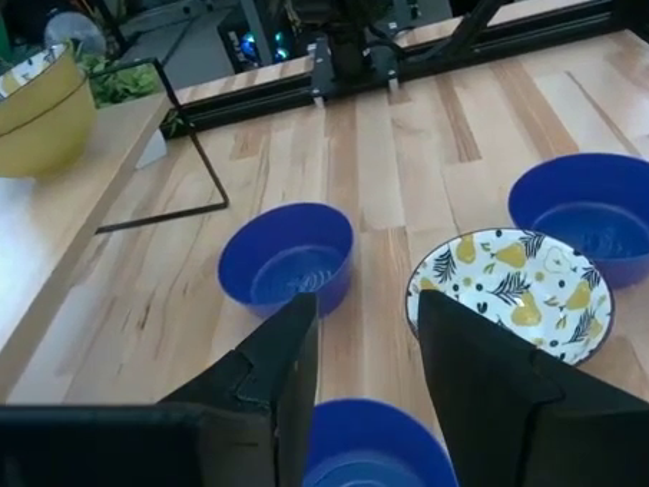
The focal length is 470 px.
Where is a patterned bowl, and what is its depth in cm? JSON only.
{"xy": [509, 271], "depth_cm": 34.0}
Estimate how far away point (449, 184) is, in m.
0.478
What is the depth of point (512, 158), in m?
0.480
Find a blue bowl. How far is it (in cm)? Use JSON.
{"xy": [605, 201], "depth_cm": 39.0}
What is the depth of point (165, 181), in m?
0.640
